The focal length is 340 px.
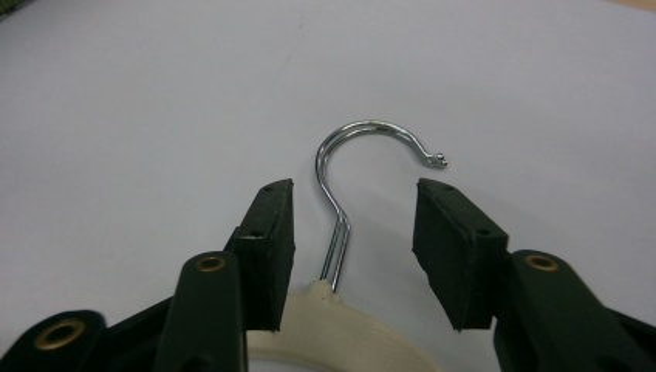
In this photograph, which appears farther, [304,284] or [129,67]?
[129,67]

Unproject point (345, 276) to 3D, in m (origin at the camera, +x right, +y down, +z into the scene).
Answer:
(0.007, 0.033, 0.124)

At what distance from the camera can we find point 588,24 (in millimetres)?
184

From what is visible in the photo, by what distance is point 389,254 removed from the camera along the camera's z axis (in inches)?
4.99

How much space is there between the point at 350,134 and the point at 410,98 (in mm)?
37

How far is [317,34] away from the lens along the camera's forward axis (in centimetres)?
19.2

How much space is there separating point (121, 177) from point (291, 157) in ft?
0.25

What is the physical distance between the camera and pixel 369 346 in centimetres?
11.0

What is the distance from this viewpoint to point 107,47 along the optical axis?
196mm

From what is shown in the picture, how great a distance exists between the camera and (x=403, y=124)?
15.7cm

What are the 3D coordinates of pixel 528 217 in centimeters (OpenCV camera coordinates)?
(7.9, 1.3, 13.1)

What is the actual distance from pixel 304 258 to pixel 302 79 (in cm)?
9.5

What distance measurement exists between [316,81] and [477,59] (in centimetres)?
8.5

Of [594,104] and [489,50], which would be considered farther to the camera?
[489,50]

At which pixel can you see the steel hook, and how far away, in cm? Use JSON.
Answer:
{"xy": [365, 124], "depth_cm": 15.8}

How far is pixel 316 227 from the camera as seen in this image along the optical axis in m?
0.13

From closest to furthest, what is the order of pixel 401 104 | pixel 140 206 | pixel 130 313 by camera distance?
pixel 130 313
pixel 140 206
pixel 401 104

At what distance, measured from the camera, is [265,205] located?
0.279 ft
